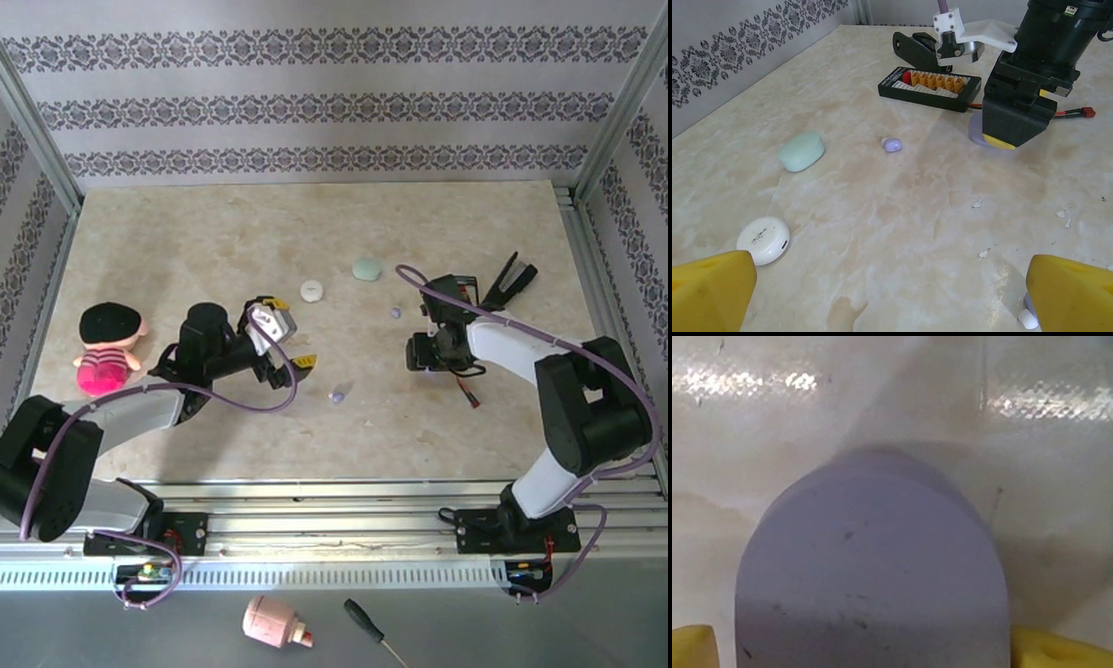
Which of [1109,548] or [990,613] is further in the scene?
[1109,548]

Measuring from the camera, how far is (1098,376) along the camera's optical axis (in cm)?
9.3

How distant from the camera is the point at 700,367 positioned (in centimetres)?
9.3

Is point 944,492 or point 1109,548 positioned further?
point 1109,548

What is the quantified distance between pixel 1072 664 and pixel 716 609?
0.213 ft

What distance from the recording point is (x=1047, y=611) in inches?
4.10

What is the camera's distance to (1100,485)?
0.320ft

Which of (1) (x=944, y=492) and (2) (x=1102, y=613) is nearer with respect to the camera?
(1) (x=944, y=492)

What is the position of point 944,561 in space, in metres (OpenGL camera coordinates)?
(0.007, -0.008, -0.077)

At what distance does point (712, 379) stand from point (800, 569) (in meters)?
0.04

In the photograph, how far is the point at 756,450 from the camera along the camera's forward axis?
0.10m

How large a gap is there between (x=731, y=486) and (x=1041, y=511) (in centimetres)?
5.7

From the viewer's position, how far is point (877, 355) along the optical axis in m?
0.09

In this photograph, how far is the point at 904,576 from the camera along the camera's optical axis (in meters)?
0.08

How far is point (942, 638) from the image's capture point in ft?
0.26

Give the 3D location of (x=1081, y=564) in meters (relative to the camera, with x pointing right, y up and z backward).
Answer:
(0.034, -0.011, -0.102)

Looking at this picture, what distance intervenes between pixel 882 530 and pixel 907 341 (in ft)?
0.12

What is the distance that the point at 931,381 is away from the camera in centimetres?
9.3

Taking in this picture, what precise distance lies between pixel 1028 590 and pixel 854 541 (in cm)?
4.2

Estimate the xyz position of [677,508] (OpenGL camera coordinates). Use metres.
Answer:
(-0.041, -0.001, -0.100)
